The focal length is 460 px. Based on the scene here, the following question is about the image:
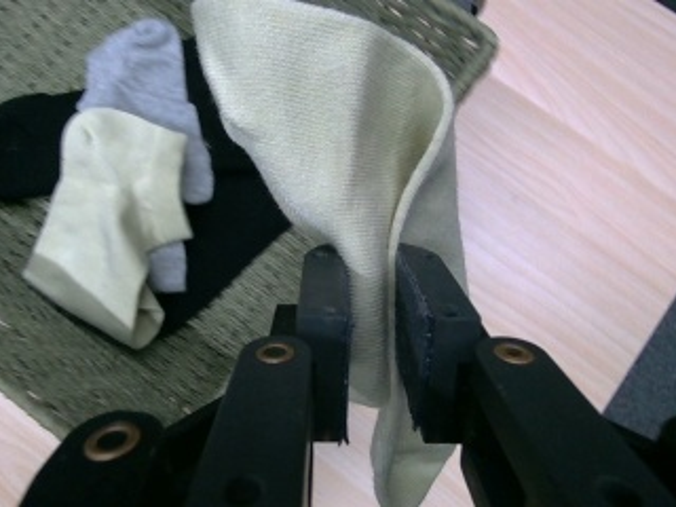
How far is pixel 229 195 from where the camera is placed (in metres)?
0.310

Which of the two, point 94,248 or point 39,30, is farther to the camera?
point 39,30

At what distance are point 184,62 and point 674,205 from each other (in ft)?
1.174

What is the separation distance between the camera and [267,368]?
6.8cm

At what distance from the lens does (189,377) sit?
0.985ft

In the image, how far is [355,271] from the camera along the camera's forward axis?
3.79 inches

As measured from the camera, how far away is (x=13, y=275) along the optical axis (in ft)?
1.009

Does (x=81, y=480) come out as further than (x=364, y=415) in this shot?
No

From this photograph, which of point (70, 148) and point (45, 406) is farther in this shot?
point (70, 148)

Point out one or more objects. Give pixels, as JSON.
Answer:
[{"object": "pale sock", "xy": [347, 159]}]

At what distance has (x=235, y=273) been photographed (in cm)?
30.6

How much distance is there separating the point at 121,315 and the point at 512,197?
0.265 meters

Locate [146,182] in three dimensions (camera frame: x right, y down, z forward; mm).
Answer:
(-116, -43, 274)

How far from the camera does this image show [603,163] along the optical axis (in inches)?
12.85

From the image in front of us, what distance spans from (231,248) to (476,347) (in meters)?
0.251

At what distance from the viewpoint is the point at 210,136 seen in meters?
0.311

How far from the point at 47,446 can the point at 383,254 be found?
31.5 cm

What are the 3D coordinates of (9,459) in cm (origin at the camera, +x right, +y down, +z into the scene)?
(-21.8, 13.7, 29.8)
